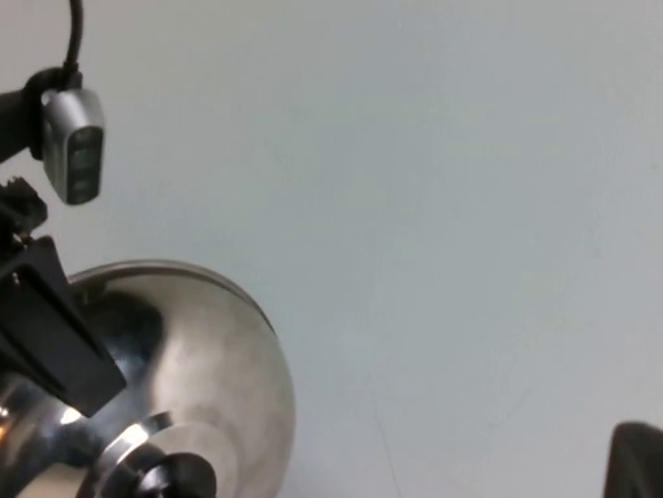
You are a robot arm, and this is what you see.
- the lid near column 200, row 368 camera distance: 16.6 in.
- pixel column 646, row 81 distance from lens: 19.5 in.
- more distant of pixel column 246, row 43 / pixel column 65, row 73: Pixel column 246, row 43.
- the lid near column 200, row 368 ↔ pixel column 646, row 81 distance: 12.9 in.
- pixel column 232, row 276 depth estimate: 25.5 in.
- distance from pixel column 232, row 276 to pixel column 294, row 273: 2.4 in.
- pixel column 339, row 169 depth: 23.4 in.
